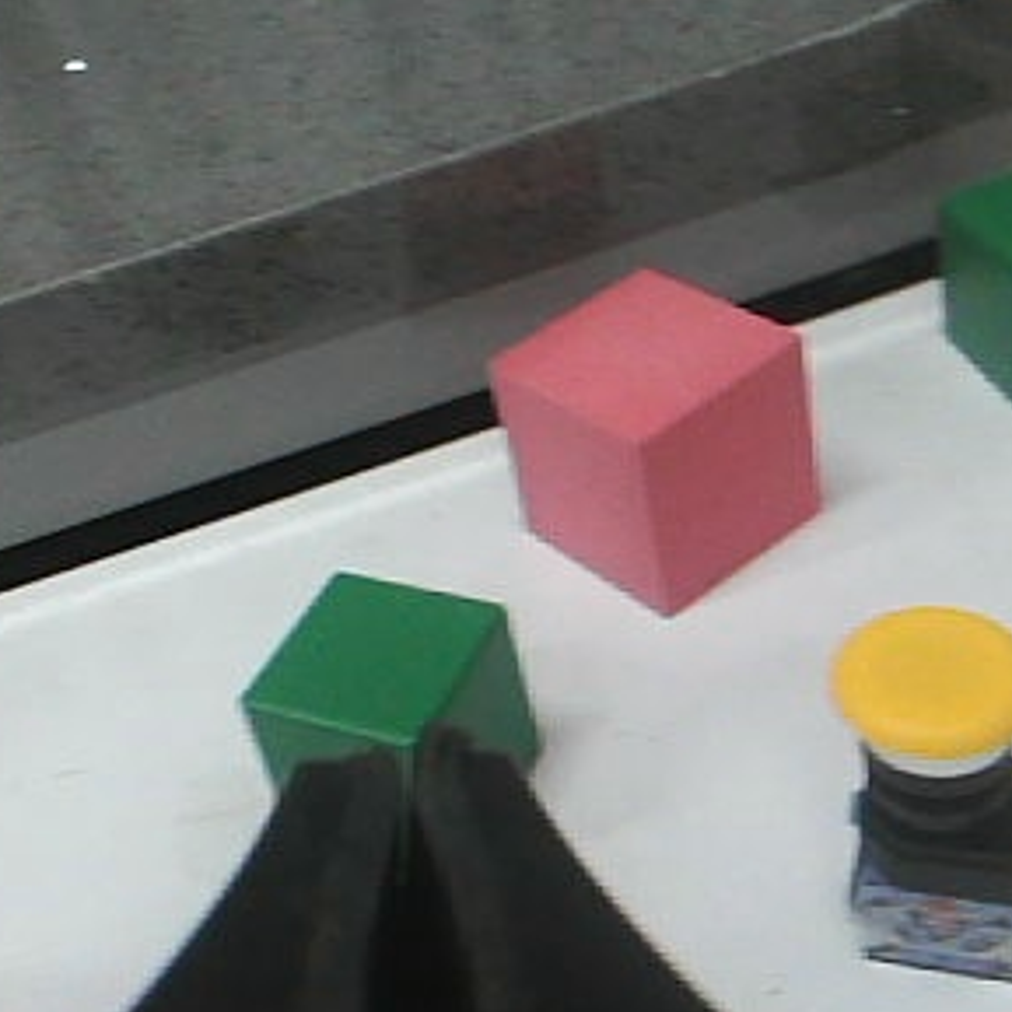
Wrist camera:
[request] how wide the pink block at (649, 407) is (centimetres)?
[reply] 9.4
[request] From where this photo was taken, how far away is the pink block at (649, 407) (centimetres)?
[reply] 44.3
